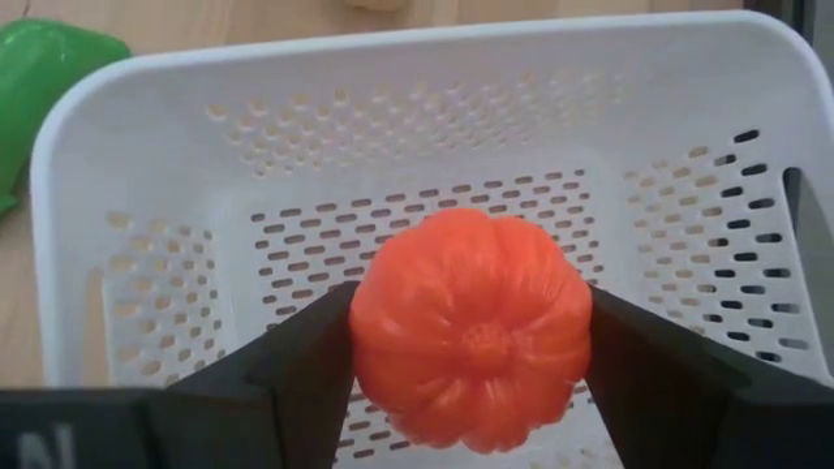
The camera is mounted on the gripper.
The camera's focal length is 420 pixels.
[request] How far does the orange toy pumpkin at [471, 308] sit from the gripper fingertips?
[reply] Estimated at 24 mm.
